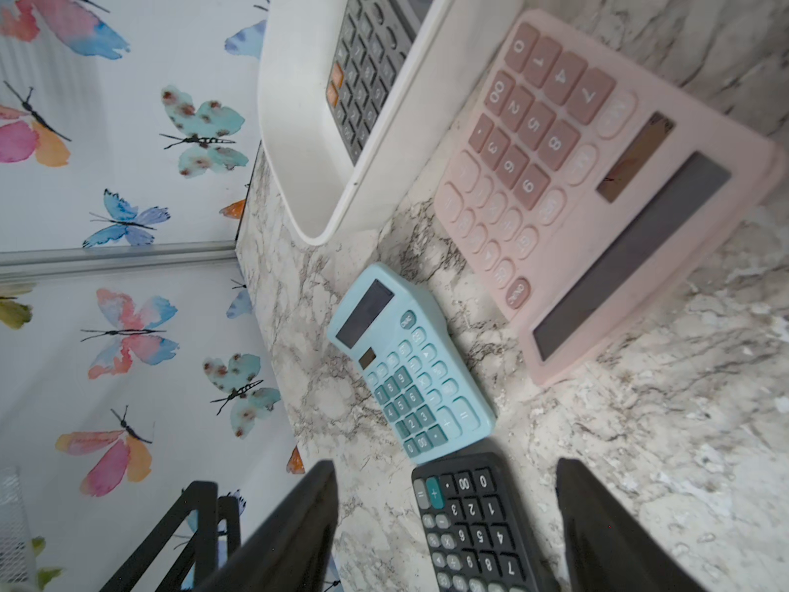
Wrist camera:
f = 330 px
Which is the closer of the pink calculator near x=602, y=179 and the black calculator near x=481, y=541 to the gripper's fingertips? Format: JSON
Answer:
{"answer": "pink calculator"}
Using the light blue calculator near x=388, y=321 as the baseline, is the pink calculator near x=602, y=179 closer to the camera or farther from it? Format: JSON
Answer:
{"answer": "closer"}
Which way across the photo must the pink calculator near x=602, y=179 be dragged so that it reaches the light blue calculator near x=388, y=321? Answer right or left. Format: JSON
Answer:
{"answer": "left"}
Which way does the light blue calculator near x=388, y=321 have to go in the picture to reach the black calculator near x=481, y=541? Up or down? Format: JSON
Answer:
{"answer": "down"}
